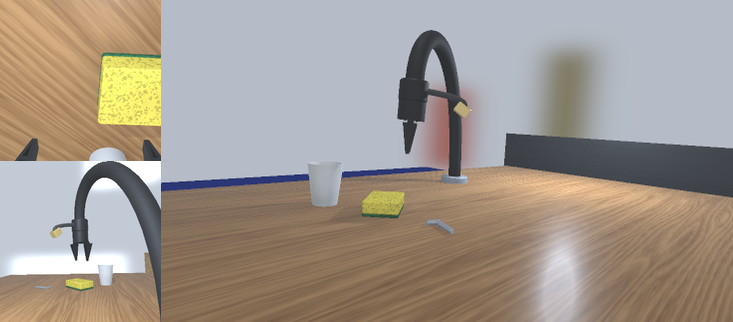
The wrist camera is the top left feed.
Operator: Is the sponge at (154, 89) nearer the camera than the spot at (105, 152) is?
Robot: yes
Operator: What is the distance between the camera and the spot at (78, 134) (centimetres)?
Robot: Depth: 30.6 centimetres.
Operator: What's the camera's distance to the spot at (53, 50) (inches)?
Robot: Approximately 9.4 inches.
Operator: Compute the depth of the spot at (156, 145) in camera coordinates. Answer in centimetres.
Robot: Roughly 31.5 centimetres from the viewpoint.
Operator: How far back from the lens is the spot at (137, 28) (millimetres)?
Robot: Approximately 222 millimetres.
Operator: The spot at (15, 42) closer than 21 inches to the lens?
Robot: yes
